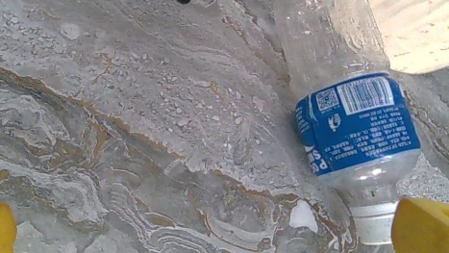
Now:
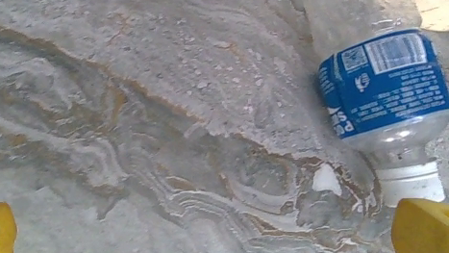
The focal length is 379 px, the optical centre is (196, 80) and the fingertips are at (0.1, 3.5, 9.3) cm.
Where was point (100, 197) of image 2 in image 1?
[79, 233]
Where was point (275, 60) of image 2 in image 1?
[254, 99]
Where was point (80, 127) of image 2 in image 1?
[63, 163]
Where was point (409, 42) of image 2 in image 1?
[377, 85]
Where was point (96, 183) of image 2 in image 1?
[77, 218]
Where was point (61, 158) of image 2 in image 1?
[42, 193]
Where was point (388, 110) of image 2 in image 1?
[359, 149]
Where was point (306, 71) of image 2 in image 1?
[284, 109]
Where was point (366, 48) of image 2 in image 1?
[338, 90]
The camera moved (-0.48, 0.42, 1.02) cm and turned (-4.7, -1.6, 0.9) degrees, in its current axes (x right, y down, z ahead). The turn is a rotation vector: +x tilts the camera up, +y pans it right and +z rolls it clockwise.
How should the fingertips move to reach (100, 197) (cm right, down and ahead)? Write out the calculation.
Same point in image 1: (79, 233)
Lens distortion: small
Without the rotation = (79, 233) rotated by (4.7, 1.6, -0.9) degrees = (96, 199)
Shift in x = 96 - 100 = -4 px, too small to triangulate
Depth ≈ 17.6 cm
Right of the camera = (x - centre x) * depth / focal length = (100 - 196) * 17.6 / 379 = -4.5 cm
Down from the camera = (y - centre y) * depth / focal length = (197 - 80) * 17.6 / 379 = 5.4 cm
From the fingertips = (right, down, depth) - fingertips = (-4.5, 5.4, 17.6) - (0.1, 3.5, 9.3) = (-4.6, 1.9, 8.3) cm
Between the fingers? no
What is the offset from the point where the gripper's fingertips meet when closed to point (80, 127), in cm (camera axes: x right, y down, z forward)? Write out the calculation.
Same point in image 1: (63, 163)
Lens distortion: small
Without the rotation = (63, 163) rotated by (4.7, 1.6, -0.9) degrees = (78, 132)
Shift in y = 132 - 127 = 5 px, too small to triangulate
Depth ≈ 18.1 cm
Right of the camera = (x - centre x) * depth / focal length = (80 - 196) * 18.1 / 379 = -5.5 cm
Down from the camera = (y - centre y) * depth / focal length = (127 - 80) * 18.1 / 379 = 2.2 cm
From the fingertips = (right, down, depth) - fingertips = (-5.5, 2.2, 18.1) - (0.1, 3.5, 9.3) = (-5.6, -1.3, 8.8) cm
Between the fingers? no
